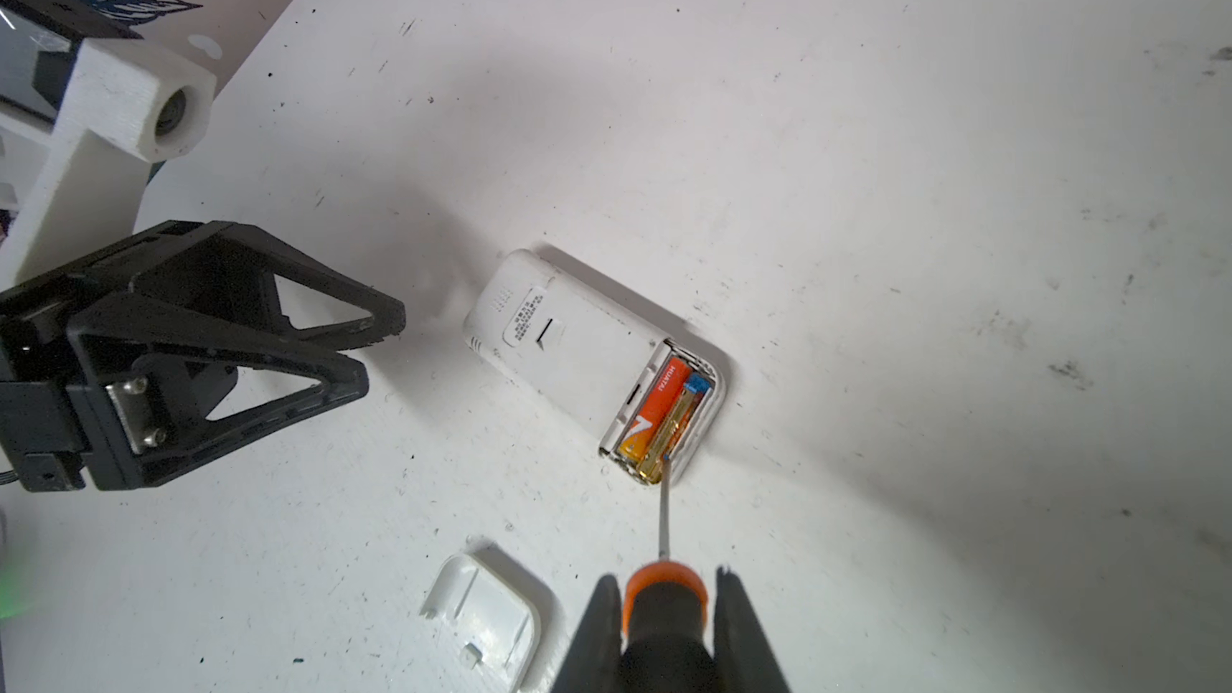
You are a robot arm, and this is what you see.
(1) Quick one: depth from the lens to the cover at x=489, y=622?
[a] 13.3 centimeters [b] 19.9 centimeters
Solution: b
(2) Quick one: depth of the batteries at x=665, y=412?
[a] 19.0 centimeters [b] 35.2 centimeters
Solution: a
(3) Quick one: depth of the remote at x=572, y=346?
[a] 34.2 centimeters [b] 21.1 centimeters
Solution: b
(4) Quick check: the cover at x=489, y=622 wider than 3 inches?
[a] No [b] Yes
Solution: a
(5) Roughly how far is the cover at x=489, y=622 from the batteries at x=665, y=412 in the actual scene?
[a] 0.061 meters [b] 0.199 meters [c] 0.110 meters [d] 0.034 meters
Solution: c
